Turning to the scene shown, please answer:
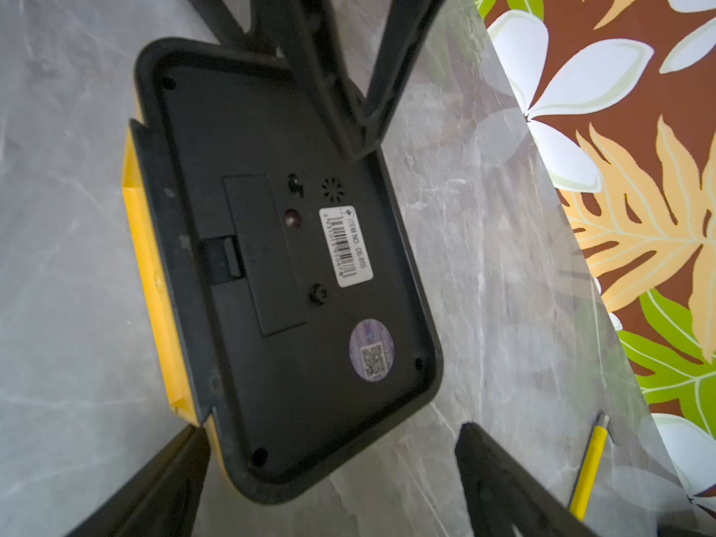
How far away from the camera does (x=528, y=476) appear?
77mm

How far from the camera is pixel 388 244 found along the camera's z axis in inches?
5.66

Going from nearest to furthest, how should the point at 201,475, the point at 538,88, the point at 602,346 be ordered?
1. the point at 201,475
2. the point at 602,346
3. the point at 538,88

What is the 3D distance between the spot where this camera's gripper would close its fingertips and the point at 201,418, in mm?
40

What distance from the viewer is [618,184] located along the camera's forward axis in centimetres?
37.0

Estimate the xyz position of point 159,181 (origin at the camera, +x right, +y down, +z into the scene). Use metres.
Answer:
(-0.062, -0.025, 0.088)

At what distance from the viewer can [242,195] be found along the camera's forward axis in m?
0.11

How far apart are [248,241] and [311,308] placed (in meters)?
0.03

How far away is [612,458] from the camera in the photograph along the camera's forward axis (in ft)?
1.01

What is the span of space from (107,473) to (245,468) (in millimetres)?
53

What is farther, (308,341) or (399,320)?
(399,320)

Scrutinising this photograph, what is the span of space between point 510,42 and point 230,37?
1.314 feet

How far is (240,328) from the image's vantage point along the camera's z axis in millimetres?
96

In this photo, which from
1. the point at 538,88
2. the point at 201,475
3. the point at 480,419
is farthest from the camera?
the point at 538,88

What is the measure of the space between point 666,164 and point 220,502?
0.47m

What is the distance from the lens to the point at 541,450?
24.3 centimetres

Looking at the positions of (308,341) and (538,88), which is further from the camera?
(538,88)

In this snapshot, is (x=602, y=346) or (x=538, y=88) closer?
(x=602, y=346)

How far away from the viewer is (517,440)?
22.9 centimetres

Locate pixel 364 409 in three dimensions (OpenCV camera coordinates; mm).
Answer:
(2, 50, 116)

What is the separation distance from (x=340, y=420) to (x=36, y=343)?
0.10 meters

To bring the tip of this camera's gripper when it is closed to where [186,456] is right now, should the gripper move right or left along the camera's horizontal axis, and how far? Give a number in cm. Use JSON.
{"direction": "left", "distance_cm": 3.8}

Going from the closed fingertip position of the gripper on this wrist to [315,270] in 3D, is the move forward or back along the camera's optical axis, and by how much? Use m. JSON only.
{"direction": "forward", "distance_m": 0.022}

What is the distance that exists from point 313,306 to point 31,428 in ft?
0.32

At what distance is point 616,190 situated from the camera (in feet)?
1.22

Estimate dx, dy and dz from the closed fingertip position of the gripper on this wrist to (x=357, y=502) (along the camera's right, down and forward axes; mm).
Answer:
(7, 55, 51)

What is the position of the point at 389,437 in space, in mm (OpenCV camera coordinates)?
(16, 85, 165)
